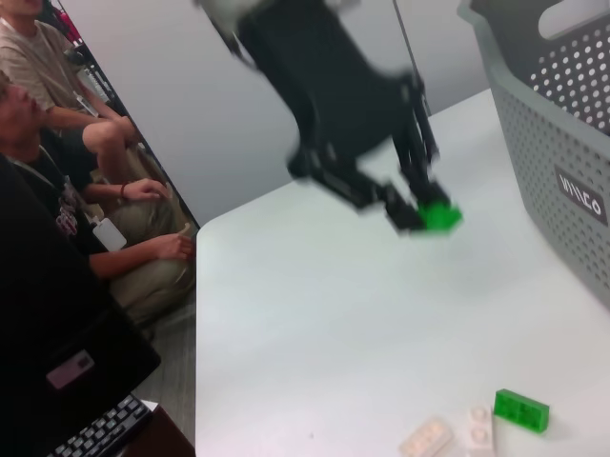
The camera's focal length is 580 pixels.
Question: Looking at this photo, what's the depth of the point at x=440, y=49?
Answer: 790 mm

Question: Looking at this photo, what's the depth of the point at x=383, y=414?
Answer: 408 mm

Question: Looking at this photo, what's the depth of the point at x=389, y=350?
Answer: 452 mm

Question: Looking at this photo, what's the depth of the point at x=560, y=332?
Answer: 402 mm

